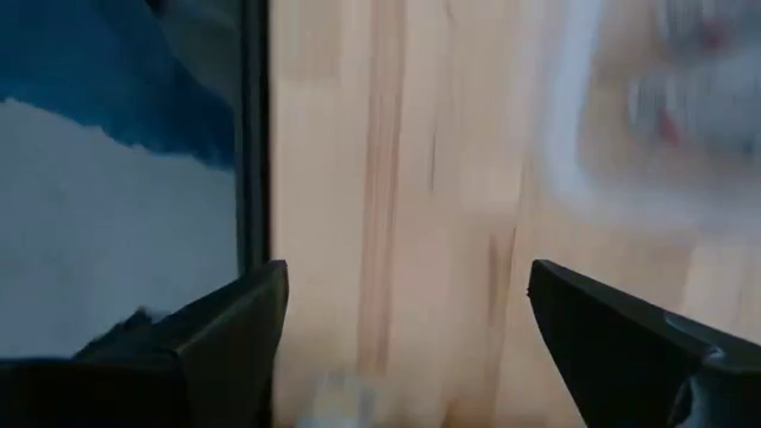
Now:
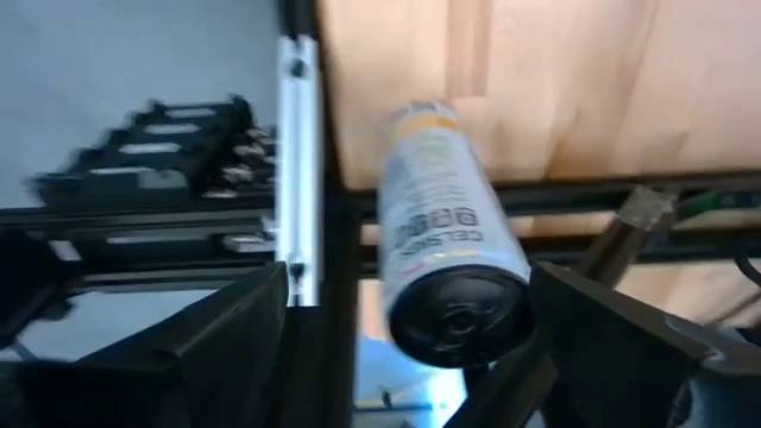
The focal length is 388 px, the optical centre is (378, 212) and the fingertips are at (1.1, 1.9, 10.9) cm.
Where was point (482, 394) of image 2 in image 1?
out of view
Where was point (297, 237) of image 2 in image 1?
out of view
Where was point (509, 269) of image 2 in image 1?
out of view
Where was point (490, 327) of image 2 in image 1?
out of view
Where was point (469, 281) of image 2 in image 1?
out of view
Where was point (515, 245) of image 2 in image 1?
out of view
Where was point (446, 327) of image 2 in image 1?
out of view
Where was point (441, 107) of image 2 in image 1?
[349, 385]
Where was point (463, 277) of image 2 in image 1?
out of view
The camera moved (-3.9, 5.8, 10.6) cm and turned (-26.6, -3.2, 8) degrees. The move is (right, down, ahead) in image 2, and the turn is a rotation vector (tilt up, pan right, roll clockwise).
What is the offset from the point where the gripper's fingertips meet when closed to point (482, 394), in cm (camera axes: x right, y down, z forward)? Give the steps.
In image 1: out of view, so can't triangulate
Depth by eye ≈ 15.5 cm
Right of the camera = (x - centre x) · depth / focal length = (482 - 378) · 15.5 / 388 = 4.2 cm
Down from the camera = (y - centre y) · depth / focal length = (394 - 212) · 15.5 / 388 = 7.3 cm
From the fingertips = (right, down, depth) - fingertips = (4.2, 7.3, 15.5) - (1.1, 1.9, 10.9) = (3.1, 5.4, 4.6) cm
Between the fingers? no
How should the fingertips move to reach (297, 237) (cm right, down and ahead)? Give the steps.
In image 1: out of view, so can't triangulate
Depth by eye ≈ 20.5 cm
Right of the camera = (x - centre x) · depth / focal length = (297 - 378) · 20.5 / 388 = -4.3 cm
Down from the camera = (y - centre y) · depth / focal length = (237 - 212) · 20.5 / 388 = 1.3 cm
From the fingertips = (right, down, depth) - fingertips = (-4.3, 1.3, 20.5) - (1.1, 1.9, 10.9) = (-5.4, -0.6, 9.6) cm
Between the fingers? no
